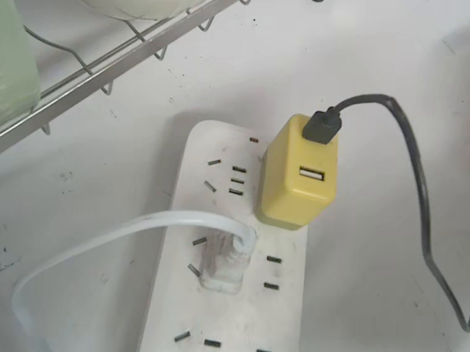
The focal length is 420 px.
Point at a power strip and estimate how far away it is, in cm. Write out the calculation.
Position in the image: (217, 344)
Edge pixels: (150, 300), (301, 312)
Span in pixels = sqrt((301 - 150)**2 + (312 - 300)**2) = 151 px
Real span ~ 7.6 cm
Depth = focal length * real span / span in pixels = 420 * 7.6 / 151 = 21.1 cm
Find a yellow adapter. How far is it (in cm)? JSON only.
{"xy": [297, 187], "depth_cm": 19.3}
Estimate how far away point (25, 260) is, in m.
0.213
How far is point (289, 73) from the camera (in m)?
0.309
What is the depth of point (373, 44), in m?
0.347
